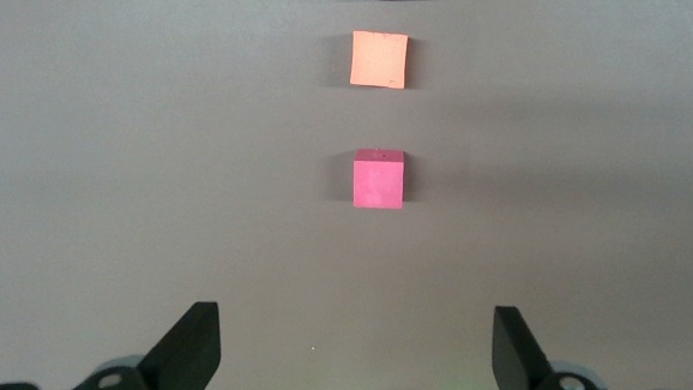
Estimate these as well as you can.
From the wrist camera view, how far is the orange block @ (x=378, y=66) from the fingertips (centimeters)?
From the fingertips, the distance to the orange block @ (x=378, y=66) comes to 40.0 centimeters.
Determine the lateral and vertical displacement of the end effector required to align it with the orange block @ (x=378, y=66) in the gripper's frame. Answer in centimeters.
To line the gripper up with the orange block @ (x=378, y=66) in its own frame, it should move 0.1 centimeters to the right and 13.2 centimeters up.
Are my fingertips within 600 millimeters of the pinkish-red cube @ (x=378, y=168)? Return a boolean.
true
